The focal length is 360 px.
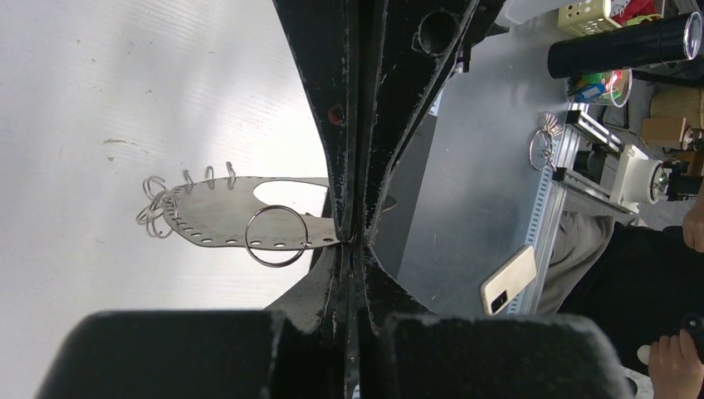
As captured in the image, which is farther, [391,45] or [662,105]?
[662,105]

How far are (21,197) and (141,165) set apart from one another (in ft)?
0.30

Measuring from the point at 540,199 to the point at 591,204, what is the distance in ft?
0.88

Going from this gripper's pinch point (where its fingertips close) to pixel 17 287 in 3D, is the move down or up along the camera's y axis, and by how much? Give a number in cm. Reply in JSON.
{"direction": "down", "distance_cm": 5.4}

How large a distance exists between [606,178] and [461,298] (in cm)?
55.3

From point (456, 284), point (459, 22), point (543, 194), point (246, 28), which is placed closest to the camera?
point (459, 22)

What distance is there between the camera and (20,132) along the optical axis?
293 millimetres

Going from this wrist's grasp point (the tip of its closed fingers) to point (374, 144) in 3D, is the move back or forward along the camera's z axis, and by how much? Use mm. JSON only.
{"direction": "back", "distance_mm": 49}

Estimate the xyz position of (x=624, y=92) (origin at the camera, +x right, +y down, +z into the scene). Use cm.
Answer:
(53.1, -21.7, 70.5)

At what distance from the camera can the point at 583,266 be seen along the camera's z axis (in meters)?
0.92

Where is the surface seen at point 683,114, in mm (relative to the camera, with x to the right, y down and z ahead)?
(2405, -649, 2618)

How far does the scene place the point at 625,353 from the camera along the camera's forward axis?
0.83 m

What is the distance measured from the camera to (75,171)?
0.32 m

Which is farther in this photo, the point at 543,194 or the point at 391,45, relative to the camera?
the point at 543,194

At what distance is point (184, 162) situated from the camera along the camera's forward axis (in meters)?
0.36

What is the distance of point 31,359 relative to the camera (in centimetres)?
31.8

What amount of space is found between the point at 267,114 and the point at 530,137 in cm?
52.9

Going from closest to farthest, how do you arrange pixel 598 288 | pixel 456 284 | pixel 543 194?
pixel 456 284 < pixel 543 194 < pixel 598 288

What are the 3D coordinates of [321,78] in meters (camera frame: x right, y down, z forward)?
(-0.009, -0.031, 0.090)

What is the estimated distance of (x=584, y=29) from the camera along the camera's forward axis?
67.7 cm

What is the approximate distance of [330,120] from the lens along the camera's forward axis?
98 mm

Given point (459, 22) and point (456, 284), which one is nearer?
point (459, 22)

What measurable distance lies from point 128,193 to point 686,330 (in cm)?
90.1

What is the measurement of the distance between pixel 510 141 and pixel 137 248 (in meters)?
0.61

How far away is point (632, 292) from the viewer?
2.772 feet

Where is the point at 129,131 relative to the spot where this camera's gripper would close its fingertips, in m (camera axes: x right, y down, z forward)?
(-0.211, -0.085, 0.185)

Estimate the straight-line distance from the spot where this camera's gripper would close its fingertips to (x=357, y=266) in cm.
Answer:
3.8
